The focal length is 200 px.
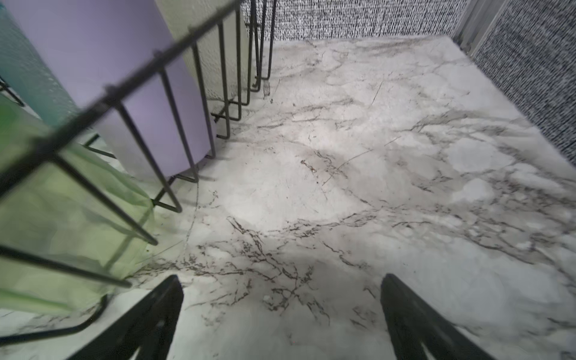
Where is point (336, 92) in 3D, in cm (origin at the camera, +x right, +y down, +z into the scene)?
(7.5, -9.8, 26.3)

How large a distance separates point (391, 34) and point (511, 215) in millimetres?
364

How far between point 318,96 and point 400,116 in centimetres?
9.9

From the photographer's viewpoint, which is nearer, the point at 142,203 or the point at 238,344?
the point at 238,344

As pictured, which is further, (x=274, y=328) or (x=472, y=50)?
(x=472, y=50)

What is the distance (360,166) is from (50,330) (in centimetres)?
25.4

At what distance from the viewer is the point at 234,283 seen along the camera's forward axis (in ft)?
0.458

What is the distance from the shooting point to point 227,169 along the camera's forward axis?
7.89 inches

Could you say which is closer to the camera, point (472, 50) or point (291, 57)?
point (291, 57)

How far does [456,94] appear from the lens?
0.245 meters

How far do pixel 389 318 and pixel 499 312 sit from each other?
9.3 cm

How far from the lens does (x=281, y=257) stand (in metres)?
0.148

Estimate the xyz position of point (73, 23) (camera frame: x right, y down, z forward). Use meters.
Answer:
(-0.094, -0.064, 0.091)

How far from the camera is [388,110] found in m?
0.236

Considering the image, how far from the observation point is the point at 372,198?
17.1 centimetres

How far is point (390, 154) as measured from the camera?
7.77 inches

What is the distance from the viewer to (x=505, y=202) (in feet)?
0.531
